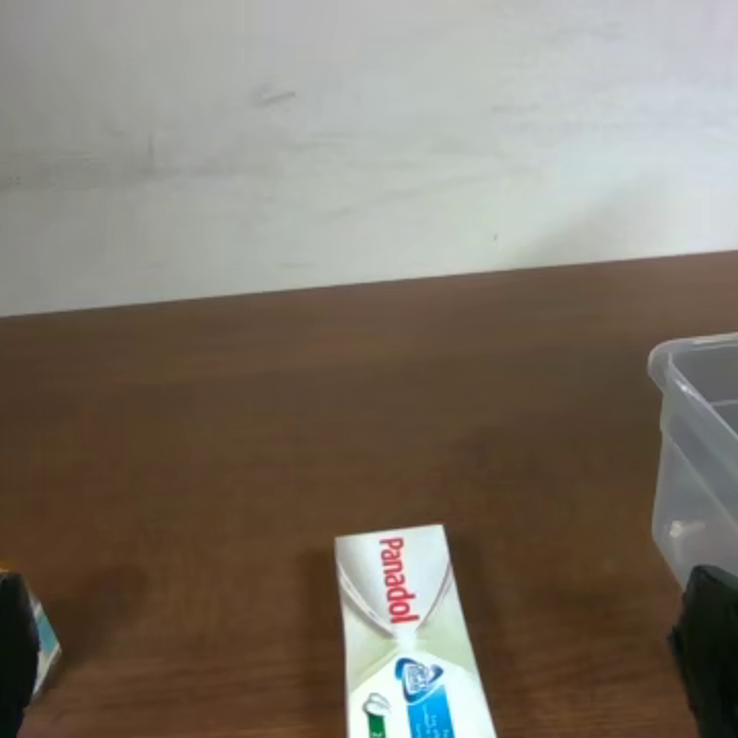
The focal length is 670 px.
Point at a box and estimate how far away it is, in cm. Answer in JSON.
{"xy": [413, 673], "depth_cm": 23.9}
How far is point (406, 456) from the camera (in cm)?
39.3
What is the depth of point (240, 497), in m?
0.37
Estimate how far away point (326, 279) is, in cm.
61.4
